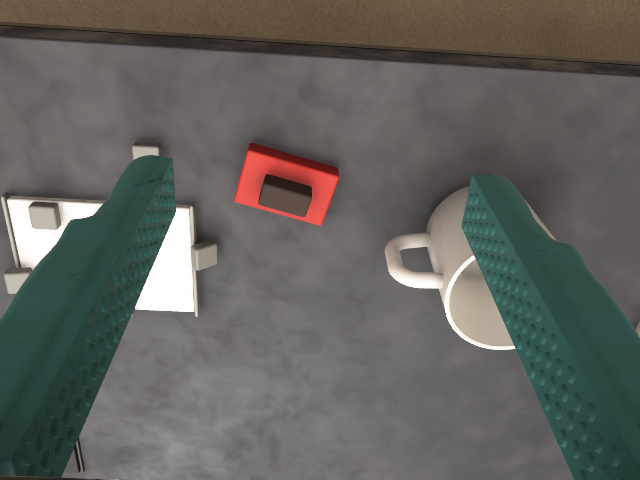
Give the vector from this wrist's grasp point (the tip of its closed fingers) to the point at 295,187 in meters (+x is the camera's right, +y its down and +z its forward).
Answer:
(-0.018, -0.025, 0.266)

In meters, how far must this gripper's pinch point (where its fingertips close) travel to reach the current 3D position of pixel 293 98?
0.28

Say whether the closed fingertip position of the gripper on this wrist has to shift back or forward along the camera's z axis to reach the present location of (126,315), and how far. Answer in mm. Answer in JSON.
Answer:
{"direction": "back", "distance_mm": 44}

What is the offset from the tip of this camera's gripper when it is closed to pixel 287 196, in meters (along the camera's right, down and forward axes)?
(-0.024, -0.018, 0.260)

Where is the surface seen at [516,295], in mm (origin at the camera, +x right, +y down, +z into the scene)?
(42, 12, 127)

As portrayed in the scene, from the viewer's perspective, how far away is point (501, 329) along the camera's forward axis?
0.44m

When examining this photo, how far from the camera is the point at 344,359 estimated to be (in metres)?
0.55

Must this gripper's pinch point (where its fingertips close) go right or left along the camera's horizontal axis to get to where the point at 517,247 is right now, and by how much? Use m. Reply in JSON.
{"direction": "right", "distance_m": 0.042}

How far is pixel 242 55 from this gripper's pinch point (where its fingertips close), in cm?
27.9

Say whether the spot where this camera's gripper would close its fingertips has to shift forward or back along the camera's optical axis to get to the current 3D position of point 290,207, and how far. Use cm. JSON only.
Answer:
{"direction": "forward", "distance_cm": 26.5}

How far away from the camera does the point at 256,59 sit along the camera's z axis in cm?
41.8

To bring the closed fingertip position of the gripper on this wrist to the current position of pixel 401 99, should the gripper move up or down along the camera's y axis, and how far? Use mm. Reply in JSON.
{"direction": "up", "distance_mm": 88}

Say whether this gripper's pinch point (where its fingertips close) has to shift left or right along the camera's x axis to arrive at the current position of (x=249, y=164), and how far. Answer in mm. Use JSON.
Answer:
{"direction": "left", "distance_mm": 52}

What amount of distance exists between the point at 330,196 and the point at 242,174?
0.221ft

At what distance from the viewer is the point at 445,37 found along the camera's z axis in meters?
1.11

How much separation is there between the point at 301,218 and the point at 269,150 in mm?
57

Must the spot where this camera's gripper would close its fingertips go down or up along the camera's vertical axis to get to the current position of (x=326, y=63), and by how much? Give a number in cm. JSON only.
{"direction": "up", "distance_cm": 11.0}

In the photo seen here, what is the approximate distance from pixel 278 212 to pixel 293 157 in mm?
43

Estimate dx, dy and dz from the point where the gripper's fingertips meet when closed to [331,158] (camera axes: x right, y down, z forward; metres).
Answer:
(0.008, -0.049, 0.287)

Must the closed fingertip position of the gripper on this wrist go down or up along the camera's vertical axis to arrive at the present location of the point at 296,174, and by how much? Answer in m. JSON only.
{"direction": "up", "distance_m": 0.035}
